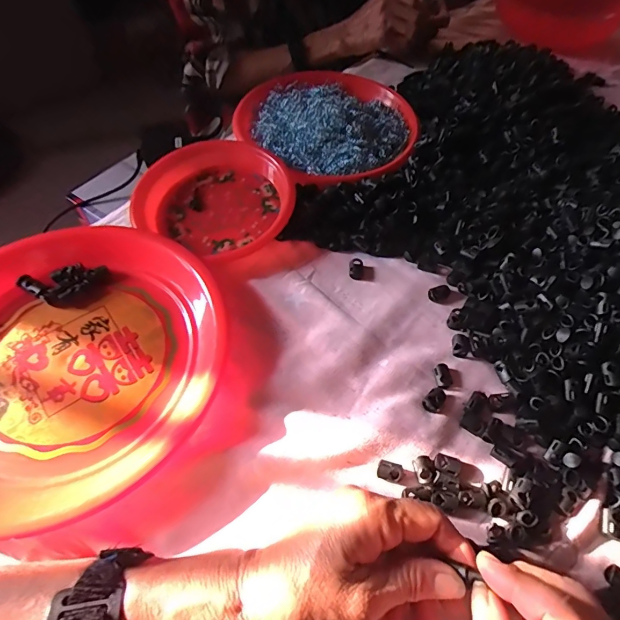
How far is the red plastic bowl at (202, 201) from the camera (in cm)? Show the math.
Edge pixels: (130, 201), (295, 201)
Physical size ≈ 17.5 cm
Size in pixels = 295 − 130 = 165 px
Focal length ≈ 410 px
Depth = focal length × physical size ÷ size in pixels = 410 × 17.5 ÷ 165 = 43.5 cm
